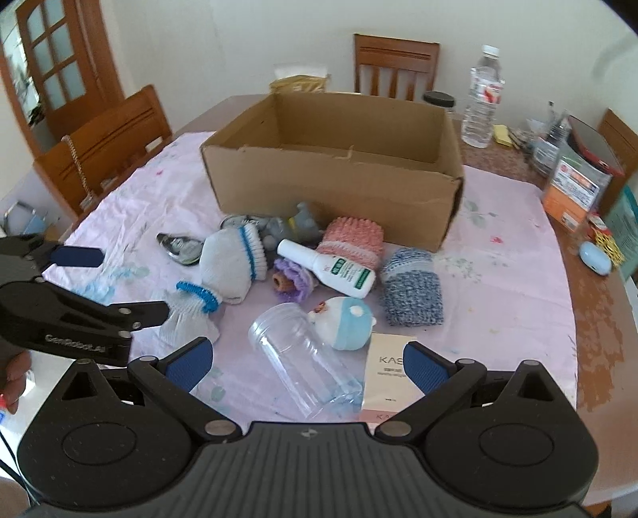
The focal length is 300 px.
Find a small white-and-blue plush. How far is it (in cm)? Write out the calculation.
Position in the image: (347, 323)
Opposite edges: (328, 298), (361, 348)
Apparent span = √((361 − 328)² + (348 − 298)²) = 60 px
Real span ≈ 4.9 cm
Depth = focal length × real span ÷ apparent span = 300 × 4.9 ÷ 60 = 24.5 cm
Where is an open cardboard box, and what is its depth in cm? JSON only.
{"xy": [331, 187], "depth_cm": 29.6}
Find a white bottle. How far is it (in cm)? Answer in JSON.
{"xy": [331, 269], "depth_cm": 25.8}
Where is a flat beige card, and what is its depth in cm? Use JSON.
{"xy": [389, 371], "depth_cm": 21.6}
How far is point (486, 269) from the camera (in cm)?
29.8
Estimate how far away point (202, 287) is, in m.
0.266
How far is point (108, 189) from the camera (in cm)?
48.6
